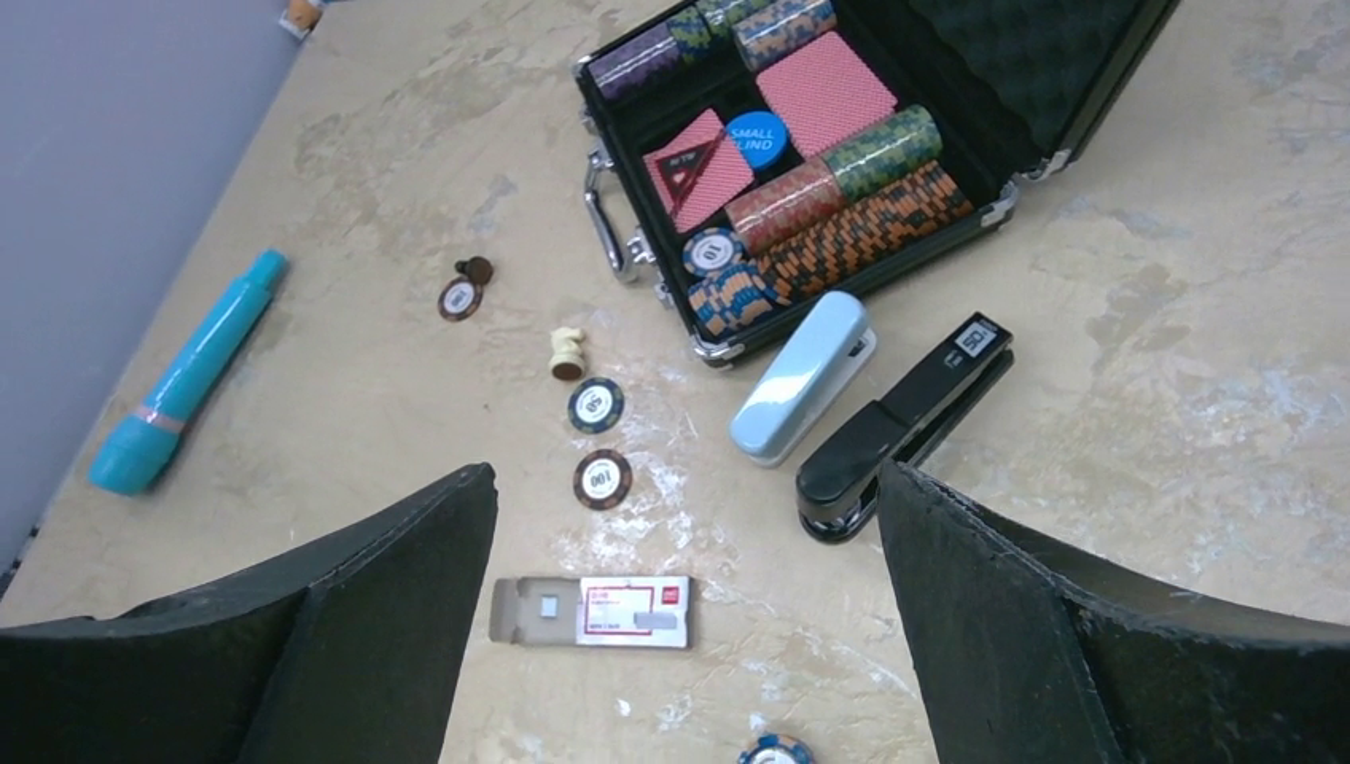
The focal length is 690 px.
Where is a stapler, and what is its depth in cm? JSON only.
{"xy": [827, 350], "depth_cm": 37.6}
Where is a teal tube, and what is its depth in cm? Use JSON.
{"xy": [137, 449], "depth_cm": 55.0}
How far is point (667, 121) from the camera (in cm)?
51.9
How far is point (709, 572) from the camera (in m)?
0.40
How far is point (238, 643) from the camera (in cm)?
6.4
